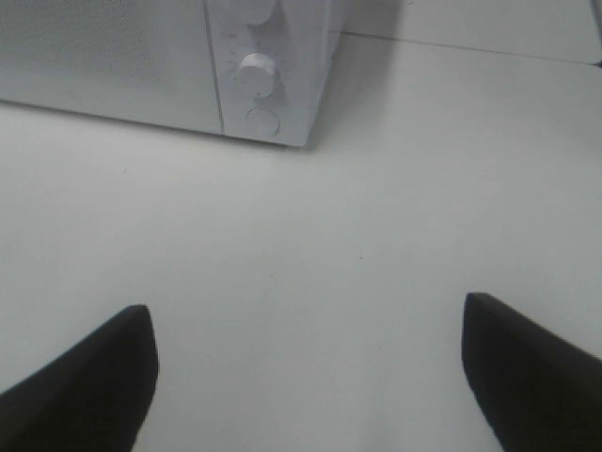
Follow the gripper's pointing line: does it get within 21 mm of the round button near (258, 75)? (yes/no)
no

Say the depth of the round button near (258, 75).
431 mm

